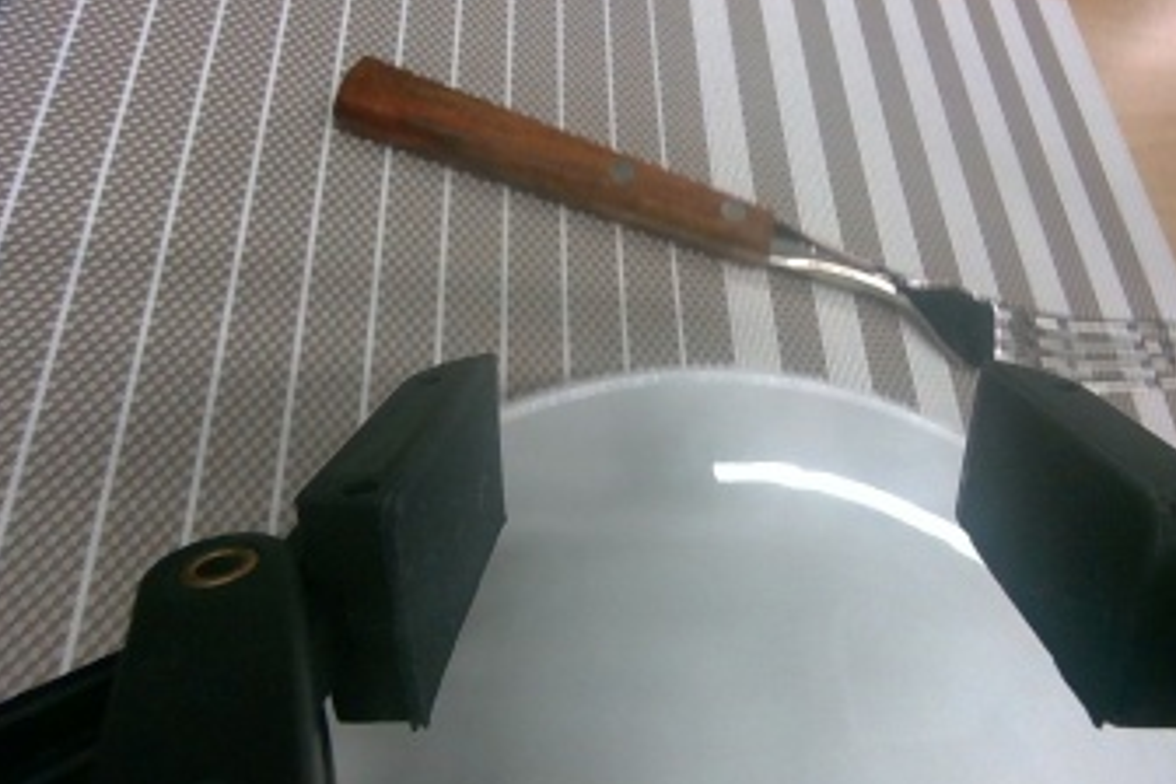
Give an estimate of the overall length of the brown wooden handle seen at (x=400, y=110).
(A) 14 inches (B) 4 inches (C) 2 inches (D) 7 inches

(B) 4 inches

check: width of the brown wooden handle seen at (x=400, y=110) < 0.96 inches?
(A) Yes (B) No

(A) Yes

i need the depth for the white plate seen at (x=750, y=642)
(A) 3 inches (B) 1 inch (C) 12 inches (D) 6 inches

(D) 6 inches

